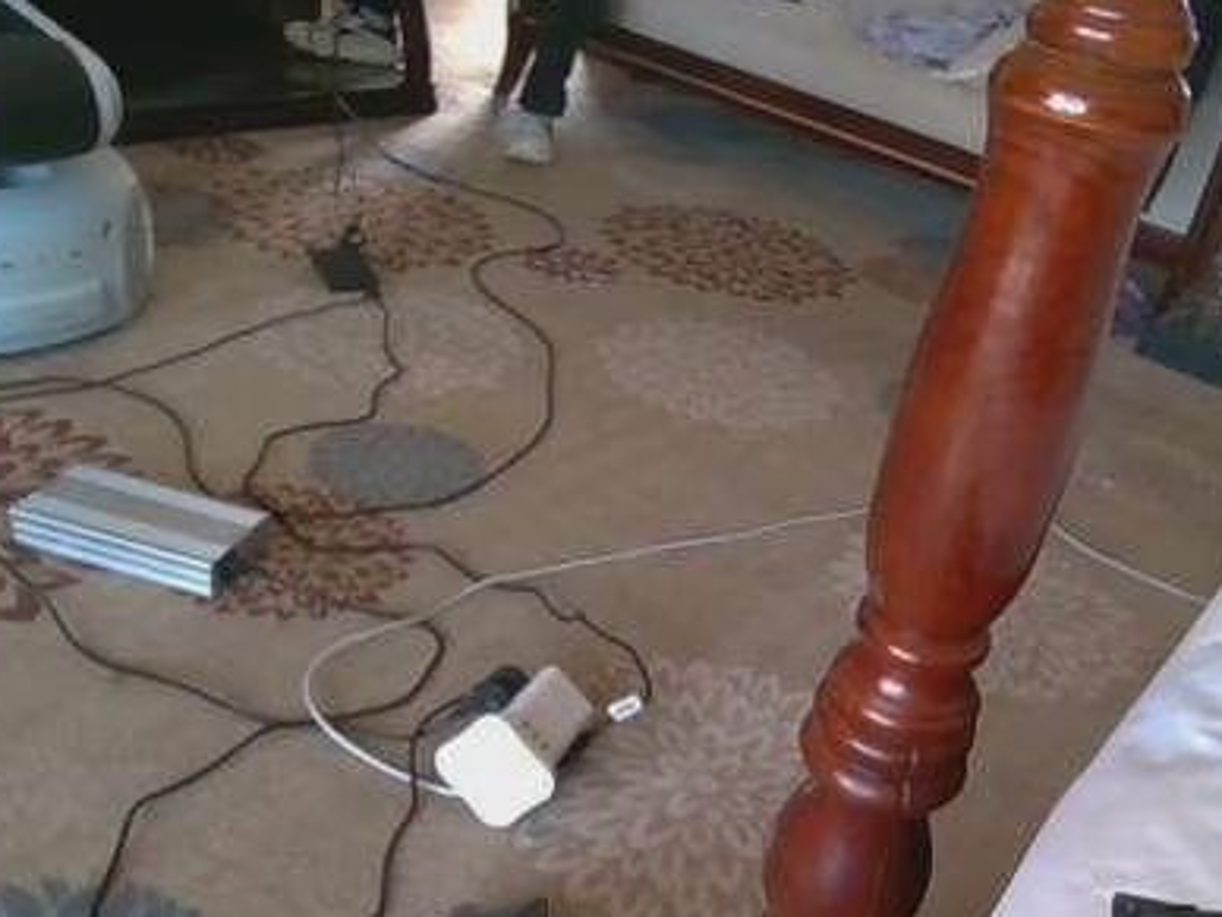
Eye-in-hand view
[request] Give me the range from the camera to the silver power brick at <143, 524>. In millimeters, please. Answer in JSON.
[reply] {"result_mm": 1458}
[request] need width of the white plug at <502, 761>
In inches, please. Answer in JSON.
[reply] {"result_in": 4}
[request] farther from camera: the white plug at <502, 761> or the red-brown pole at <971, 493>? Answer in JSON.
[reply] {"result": "white plug"}
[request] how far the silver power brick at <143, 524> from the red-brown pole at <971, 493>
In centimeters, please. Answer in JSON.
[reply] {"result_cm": 118}
